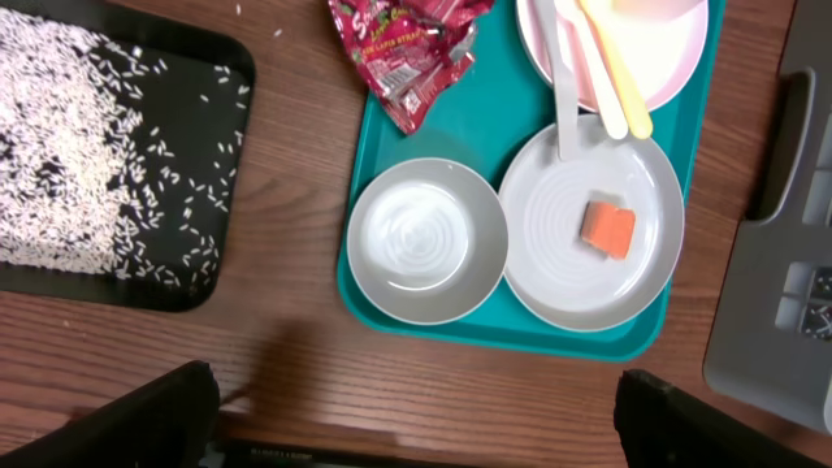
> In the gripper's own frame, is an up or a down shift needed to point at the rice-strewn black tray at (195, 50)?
up
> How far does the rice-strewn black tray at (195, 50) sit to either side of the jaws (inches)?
6.1in left
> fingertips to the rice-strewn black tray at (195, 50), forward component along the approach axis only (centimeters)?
~25.1cm
